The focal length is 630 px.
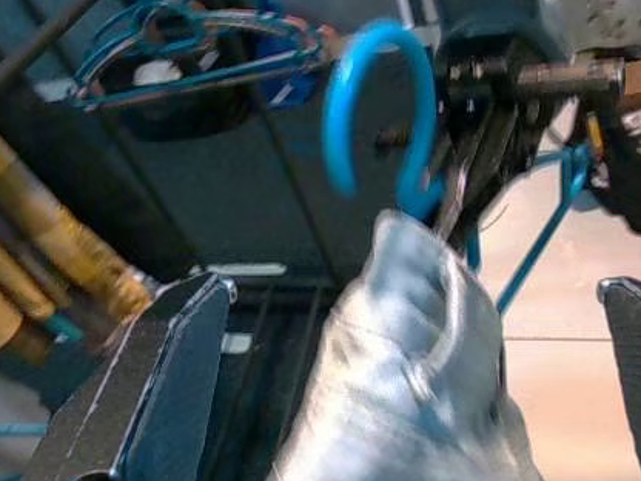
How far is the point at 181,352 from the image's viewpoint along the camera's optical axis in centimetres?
8.5

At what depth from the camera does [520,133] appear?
257 millimetres

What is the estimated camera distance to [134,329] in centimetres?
9.0

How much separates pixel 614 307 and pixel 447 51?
0.603ft

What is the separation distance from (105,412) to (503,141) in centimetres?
20.7

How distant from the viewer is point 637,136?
85.9 centimetres

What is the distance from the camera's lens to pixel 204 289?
0.10 metres

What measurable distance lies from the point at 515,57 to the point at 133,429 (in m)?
0.23

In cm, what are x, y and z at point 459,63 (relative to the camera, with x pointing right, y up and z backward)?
(5.9, 7.4, -25.8)

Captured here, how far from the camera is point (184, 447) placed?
8.4cm

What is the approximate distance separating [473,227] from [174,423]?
0.19 metres

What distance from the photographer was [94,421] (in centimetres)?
7.5

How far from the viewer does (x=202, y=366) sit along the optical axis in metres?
0.09

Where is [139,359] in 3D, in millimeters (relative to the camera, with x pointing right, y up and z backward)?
(-23, -15, -82)

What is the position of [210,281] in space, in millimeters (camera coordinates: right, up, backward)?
(-18, -7, -103)

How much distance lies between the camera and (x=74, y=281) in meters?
0.70
